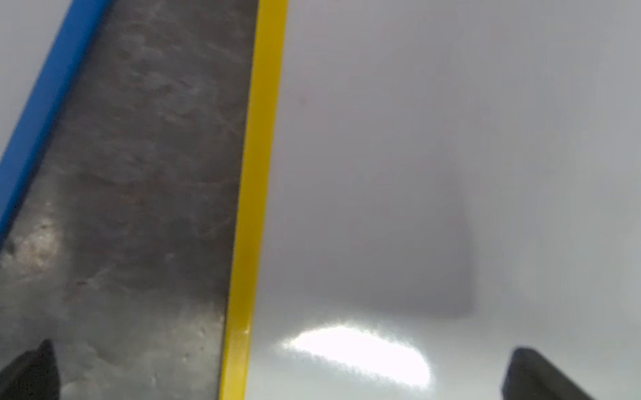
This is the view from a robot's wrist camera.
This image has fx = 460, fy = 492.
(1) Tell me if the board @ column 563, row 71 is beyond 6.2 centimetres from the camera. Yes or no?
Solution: Yes.
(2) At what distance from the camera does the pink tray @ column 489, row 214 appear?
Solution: Not visible.
